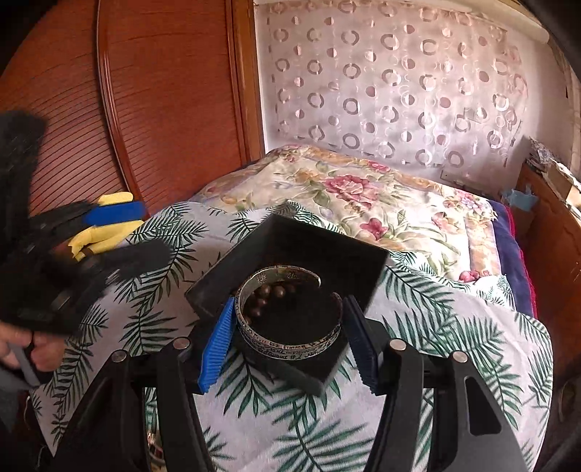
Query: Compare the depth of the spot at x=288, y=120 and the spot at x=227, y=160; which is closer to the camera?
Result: The spot at x=227, y=160.
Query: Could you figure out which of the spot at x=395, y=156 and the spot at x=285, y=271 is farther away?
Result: The spot at x=395, y=156.
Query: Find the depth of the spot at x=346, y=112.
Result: ~163 cm.
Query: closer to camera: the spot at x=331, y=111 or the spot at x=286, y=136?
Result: The spot at x=331, y=111.
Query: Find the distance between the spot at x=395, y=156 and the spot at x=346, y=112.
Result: ~56 cm.
